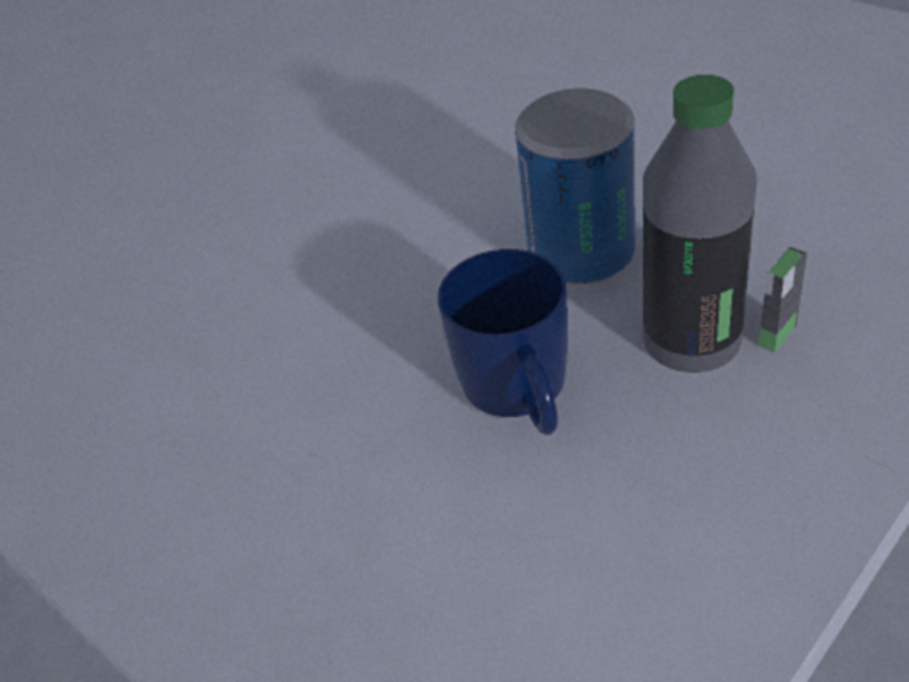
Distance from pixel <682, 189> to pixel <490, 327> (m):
0.166
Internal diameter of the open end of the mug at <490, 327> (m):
0.070
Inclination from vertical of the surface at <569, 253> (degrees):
0
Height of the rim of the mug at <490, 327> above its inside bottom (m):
0.072
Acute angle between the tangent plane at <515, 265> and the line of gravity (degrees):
1
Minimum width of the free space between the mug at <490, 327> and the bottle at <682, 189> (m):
0.048
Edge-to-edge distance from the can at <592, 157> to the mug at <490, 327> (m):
0.050
